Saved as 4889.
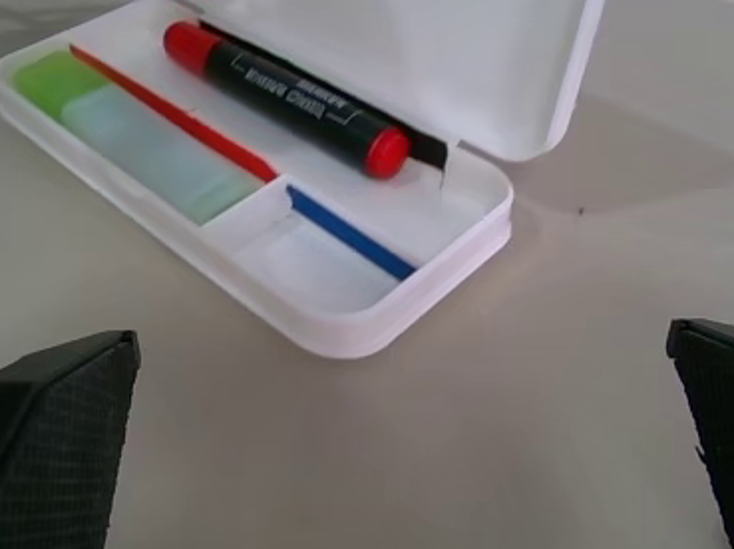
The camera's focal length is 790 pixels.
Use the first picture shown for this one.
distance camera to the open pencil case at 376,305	21.3 centimeters.
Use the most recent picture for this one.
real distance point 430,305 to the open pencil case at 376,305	2.5 centimeters.
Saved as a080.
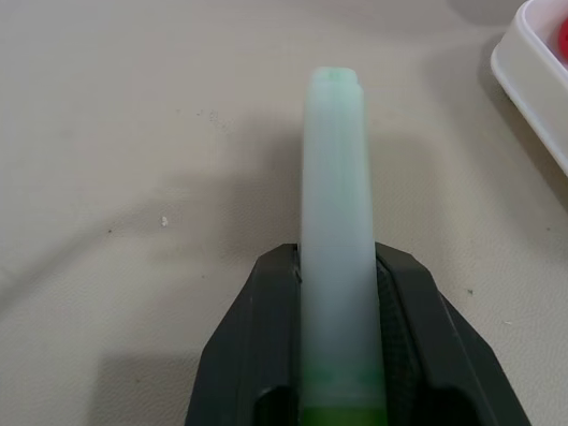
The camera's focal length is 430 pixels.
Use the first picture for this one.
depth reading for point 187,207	25.9 centimeters.
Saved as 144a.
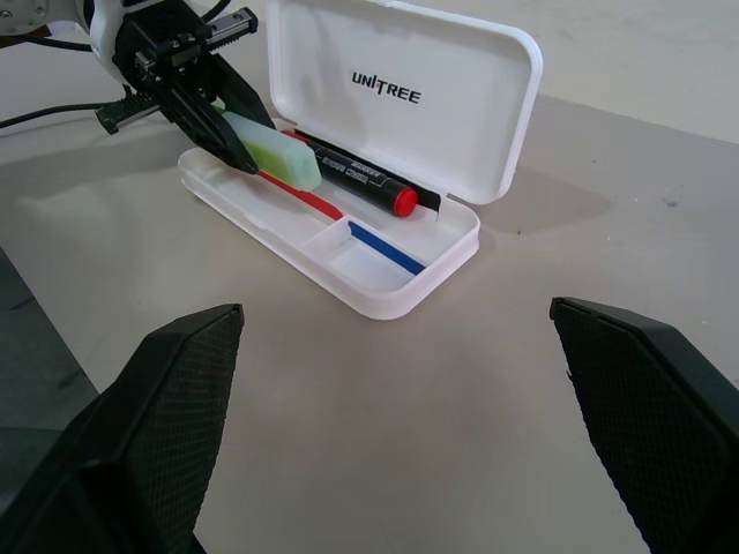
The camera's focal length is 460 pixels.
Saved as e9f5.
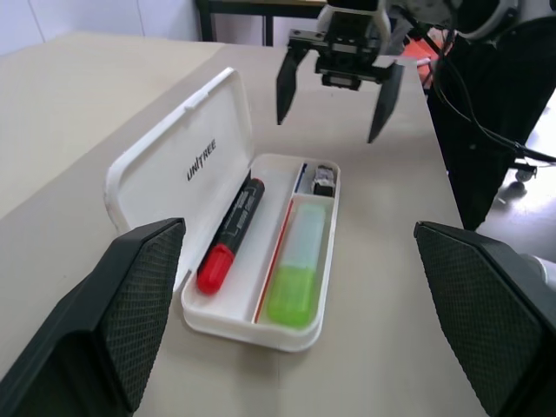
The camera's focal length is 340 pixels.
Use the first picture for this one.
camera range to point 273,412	21.2 centimeters.
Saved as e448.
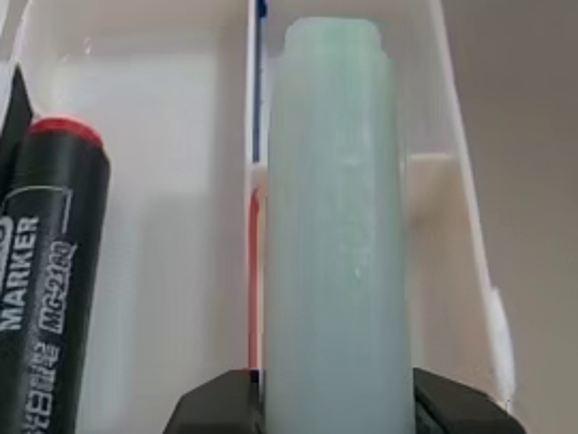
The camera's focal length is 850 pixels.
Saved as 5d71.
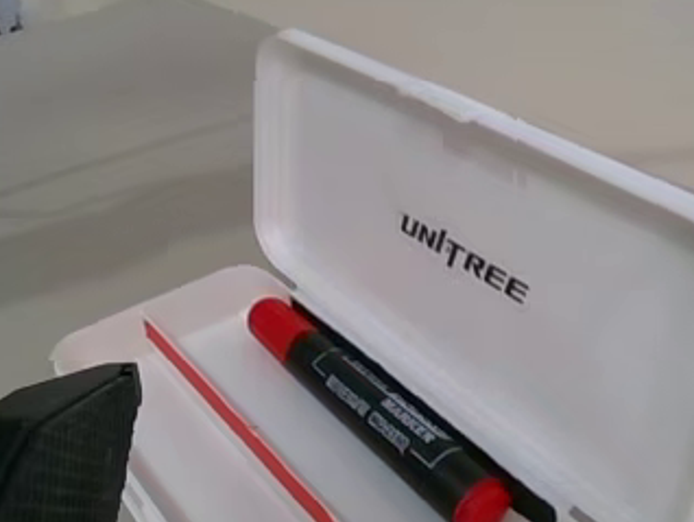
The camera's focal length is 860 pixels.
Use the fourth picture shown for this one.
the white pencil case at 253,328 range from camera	19.5 centimeters.
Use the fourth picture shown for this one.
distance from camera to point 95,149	39.4 centimeters.
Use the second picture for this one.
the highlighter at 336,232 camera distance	8.7 centimeters.
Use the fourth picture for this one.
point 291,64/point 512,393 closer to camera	Point 512,393.
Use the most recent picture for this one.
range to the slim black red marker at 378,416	25.4 centimeters.
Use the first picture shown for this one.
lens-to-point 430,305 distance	23.2 centimeters.
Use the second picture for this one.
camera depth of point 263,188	12.1 centimeters.
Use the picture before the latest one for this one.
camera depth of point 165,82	18.5 centimeters.
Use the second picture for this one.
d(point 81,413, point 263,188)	7.0 centimeters.
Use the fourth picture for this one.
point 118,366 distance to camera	6.2 centimeters.
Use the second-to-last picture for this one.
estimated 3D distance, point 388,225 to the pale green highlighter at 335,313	1.5 centimeters.
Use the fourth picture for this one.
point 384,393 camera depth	18.2 centimeters.
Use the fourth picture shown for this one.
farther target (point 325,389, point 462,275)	Point 325,389.
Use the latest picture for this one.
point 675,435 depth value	19.5 centimeters.
